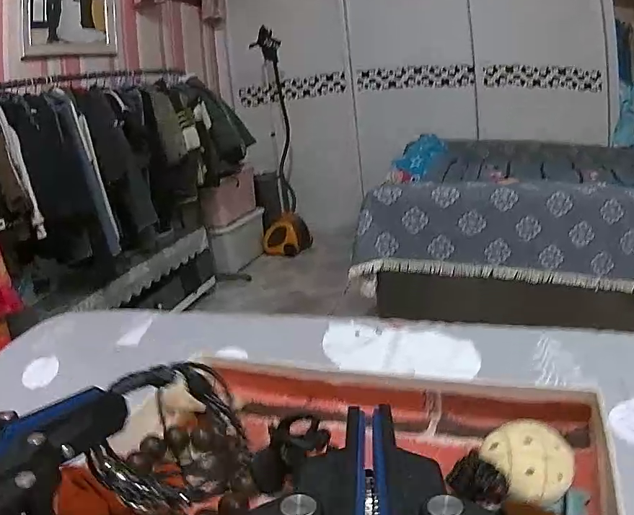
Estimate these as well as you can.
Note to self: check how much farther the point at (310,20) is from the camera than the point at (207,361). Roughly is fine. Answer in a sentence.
The point at (310,20) is 2.8 m farther back.

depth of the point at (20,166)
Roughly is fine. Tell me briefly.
Roughly 1.3 m.

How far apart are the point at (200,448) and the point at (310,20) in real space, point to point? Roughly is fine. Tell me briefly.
Just about 3.5 m.

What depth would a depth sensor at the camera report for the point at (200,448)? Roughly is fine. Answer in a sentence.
Its depth is about 0.3 m.

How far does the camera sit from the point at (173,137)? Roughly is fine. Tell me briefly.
About 2.1 m from the camera.

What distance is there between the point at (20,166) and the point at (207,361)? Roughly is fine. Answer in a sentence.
It's about 1.3 m.

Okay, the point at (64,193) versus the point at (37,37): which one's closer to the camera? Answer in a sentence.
Pretty sure it's the point at (64,193).

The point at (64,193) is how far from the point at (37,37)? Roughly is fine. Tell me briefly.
About 1.0 m.

